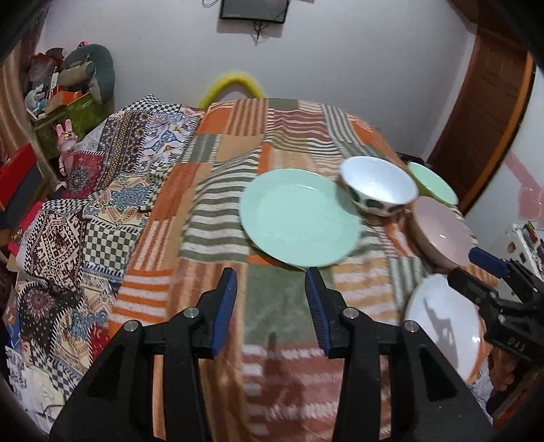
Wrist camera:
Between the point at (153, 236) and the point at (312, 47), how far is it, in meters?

Estimated: 1.473 m.

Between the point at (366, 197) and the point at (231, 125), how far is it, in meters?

Estimated: 0.472 m.

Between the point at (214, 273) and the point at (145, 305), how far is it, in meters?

Estimated: 0.114 m.

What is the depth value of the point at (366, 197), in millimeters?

Approximately 289 mm.

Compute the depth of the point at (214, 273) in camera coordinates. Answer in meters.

Maybe 0.247 m.

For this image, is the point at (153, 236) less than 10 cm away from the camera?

no

